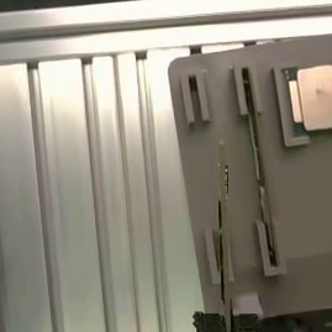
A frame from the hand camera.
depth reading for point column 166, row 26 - 36.3 centimetres
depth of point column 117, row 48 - 35.9 centimetres
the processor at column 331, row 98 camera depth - 32.6 centimetres
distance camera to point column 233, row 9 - 35.2 centimetres
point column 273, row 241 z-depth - 32.6 centimetres
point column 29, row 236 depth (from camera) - 36.3 centimetres
